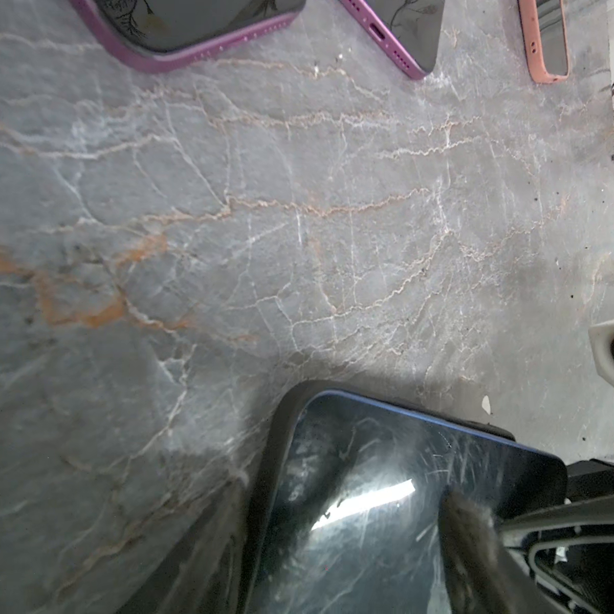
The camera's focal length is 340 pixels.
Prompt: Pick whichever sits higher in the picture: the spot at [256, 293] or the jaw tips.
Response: The spot at [256, 293]

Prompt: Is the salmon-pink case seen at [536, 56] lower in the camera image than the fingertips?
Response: No

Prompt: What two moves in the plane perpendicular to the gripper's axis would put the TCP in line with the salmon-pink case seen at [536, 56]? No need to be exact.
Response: Right by 15 cm; up by 13 cm

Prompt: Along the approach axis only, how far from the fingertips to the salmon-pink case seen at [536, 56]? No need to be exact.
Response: 25 cm

